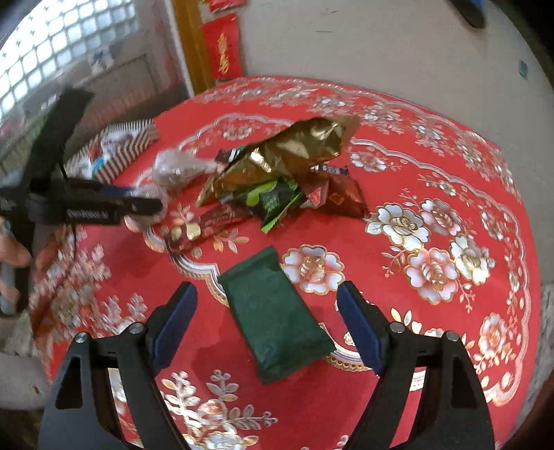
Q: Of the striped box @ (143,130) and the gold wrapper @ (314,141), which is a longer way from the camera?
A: My answer is the striped box.
